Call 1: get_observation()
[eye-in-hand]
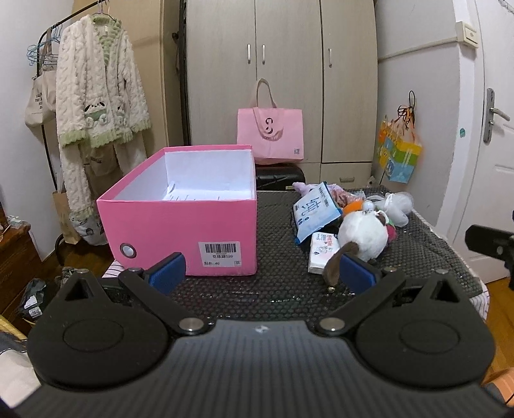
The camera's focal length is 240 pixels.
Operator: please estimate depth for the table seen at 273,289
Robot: Roughly 28.2 cm.
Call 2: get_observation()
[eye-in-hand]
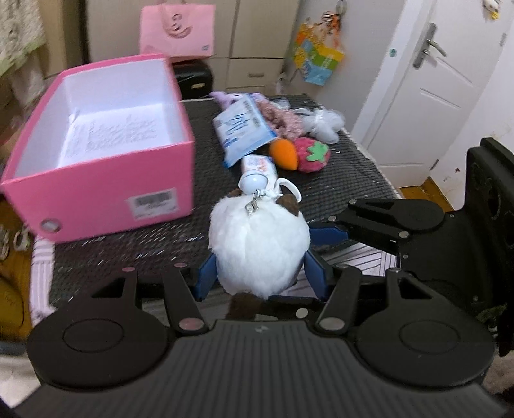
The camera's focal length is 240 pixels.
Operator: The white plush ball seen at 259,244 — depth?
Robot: Maybe 14.3 cm.
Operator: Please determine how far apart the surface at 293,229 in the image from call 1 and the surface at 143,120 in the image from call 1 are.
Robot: Roughly 105.1 cm.
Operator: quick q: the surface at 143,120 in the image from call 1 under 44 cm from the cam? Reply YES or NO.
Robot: NO.
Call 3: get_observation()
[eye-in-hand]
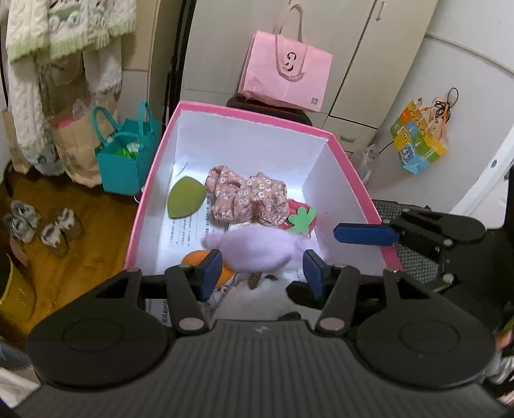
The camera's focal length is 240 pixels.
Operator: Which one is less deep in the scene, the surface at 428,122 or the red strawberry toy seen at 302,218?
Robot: The nearer one is the red strawberry toy seen at 302,218.
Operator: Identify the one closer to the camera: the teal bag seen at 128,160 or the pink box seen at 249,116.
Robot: The pink box, it seems.
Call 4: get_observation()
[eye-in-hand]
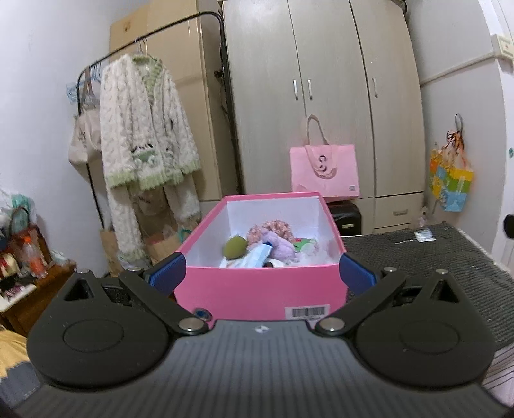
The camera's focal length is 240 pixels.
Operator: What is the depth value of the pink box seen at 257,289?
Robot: It's roughly 24.4 cm from the lens.
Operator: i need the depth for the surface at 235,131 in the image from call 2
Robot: The surface at 235,131 in the image from call 2 sits about 35.5 cm away.
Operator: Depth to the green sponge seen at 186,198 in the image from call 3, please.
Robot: The green sponge seen at 186,198 in the image from call 3 sits about 26.4 cm away.
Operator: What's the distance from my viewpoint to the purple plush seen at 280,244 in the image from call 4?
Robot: I'd estimate 34.5 cm.
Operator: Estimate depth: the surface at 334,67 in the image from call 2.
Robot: 88.9 cm.
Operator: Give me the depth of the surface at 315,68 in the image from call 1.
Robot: About 109.8 cm.
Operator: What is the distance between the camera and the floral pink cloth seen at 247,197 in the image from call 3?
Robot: About 23.4 cm from the camera.
